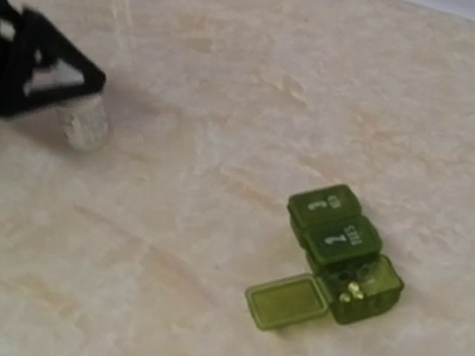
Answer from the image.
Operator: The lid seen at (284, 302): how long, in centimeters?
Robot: About 4.1 cm.
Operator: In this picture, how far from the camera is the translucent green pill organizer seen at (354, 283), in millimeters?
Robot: About 343 mm.
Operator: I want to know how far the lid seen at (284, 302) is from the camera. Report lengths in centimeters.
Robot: About 33.7 cm.
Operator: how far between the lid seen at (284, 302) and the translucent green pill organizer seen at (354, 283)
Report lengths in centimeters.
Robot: About 4.0 cm.
